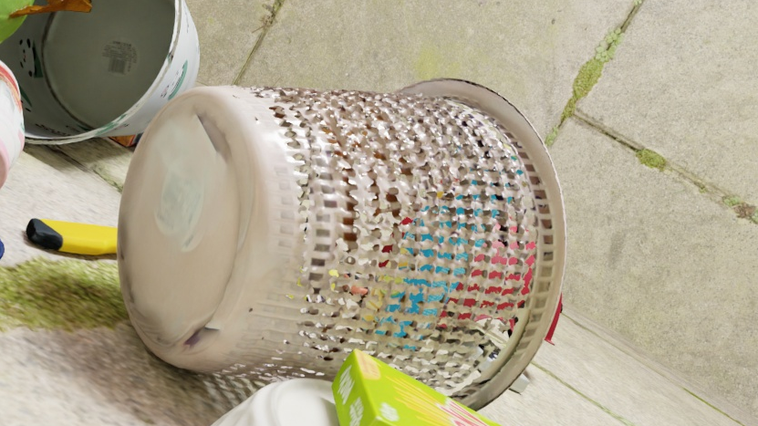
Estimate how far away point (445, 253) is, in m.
0.747
